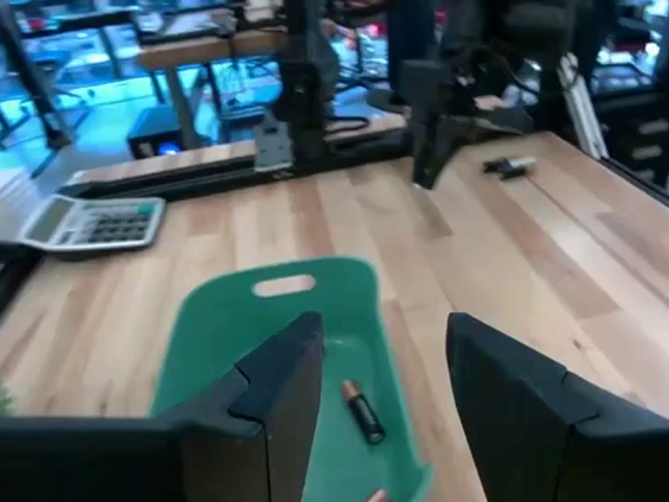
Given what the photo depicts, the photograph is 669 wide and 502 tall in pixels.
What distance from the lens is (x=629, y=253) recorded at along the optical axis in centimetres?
42.5

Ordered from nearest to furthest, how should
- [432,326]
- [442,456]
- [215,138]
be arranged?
[442,456] → [432,326] → [215,138]

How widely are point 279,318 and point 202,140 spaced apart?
1836 millimetres

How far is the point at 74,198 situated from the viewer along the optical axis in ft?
2.155

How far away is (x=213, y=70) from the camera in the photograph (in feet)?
9.712

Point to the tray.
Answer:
(275, 328)

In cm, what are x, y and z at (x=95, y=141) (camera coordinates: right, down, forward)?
(-179.0, -82.0, 343.4)

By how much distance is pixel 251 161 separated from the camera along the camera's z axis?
69.0 centimetres

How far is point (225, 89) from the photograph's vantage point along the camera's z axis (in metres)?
3.134

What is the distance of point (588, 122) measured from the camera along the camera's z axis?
59.9cm

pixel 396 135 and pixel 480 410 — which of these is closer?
pixel 480 410

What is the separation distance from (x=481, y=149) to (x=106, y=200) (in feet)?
1.749

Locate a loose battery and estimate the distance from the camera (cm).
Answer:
(509, 165), 57.6 cm

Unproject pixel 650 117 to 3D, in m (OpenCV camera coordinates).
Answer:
(0.481, -0.203, 0.669)

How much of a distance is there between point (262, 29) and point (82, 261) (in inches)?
57.54

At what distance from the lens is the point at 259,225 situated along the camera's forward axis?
56.4 cm

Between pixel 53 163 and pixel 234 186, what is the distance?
312.2cm

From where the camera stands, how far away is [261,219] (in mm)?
573

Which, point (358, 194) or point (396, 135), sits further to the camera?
point (396, 135)
